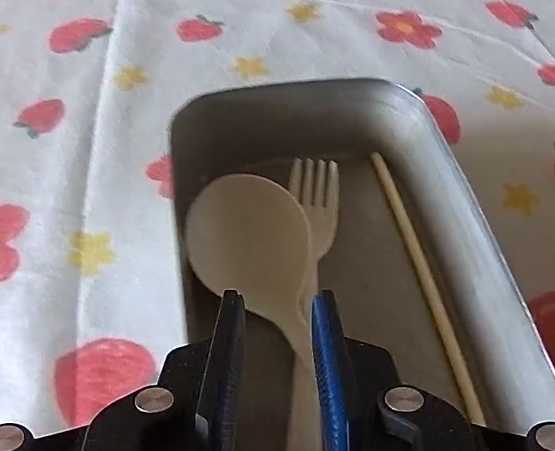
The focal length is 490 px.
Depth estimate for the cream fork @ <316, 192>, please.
9.5 inches
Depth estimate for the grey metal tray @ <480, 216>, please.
7.3 inches
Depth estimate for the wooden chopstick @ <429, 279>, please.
8.8 inches
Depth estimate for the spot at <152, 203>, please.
9.9 inches
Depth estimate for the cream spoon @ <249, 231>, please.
8.4 inches
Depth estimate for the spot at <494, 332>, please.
7.2 inches
